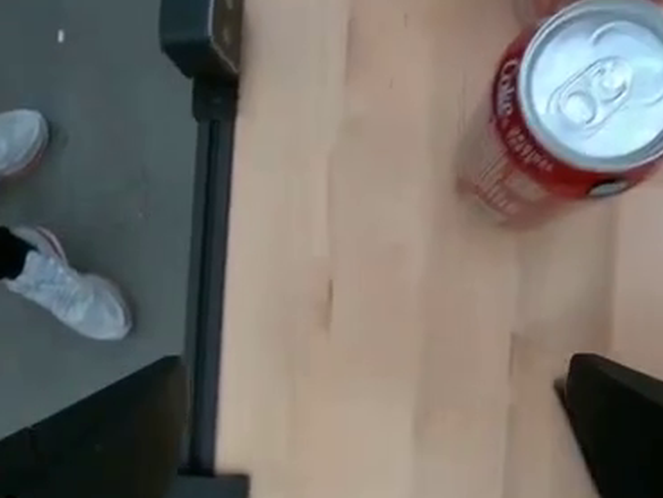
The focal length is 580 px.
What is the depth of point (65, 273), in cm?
109.5
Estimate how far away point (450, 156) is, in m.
0.301
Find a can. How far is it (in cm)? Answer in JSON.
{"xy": [595, 92], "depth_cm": 17.6}
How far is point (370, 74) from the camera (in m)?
0.306
